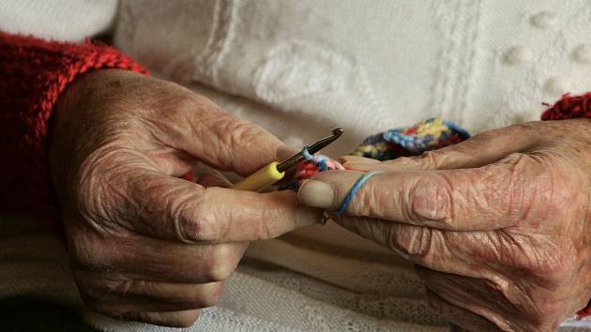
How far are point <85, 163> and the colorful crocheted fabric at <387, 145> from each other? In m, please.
0.103 m.

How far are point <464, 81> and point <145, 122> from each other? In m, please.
0.116 m.

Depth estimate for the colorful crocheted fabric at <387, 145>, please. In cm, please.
31.6 cm.

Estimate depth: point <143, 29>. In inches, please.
14.9 in.

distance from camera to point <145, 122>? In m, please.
0.302 m.

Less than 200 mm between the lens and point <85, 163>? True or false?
False.

